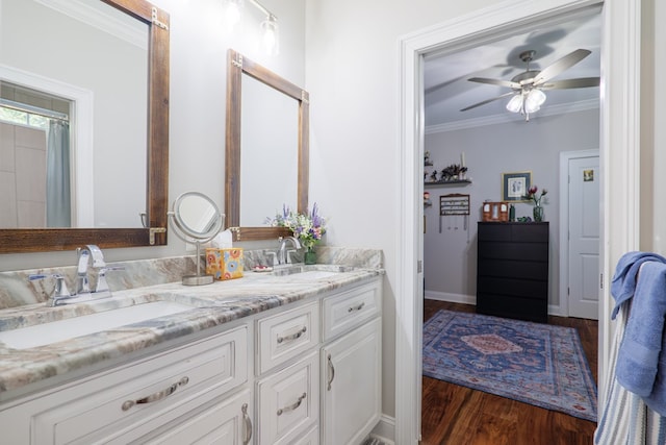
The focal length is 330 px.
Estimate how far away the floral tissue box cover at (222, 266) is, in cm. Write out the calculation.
Edge pixels: (205, 264), (243, 264)
True span ≈ 16.7 cm
Span in pixels = 243 − 205 = 38 px
Distance = focal length × true span ÷ span in pixels = 330 × 16.7 ÷ 38 = 145.0 cm
